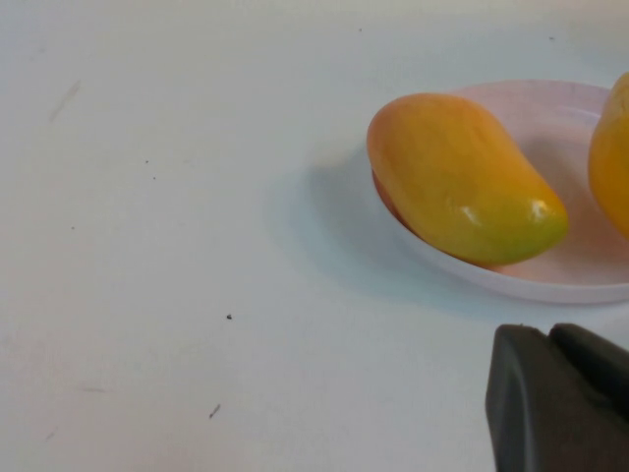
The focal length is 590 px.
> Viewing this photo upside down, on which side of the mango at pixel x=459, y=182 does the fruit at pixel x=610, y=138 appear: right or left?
left
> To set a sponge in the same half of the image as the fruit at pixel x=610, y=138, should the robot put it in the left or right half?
right
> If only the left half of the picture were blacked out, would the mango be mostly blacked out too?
no
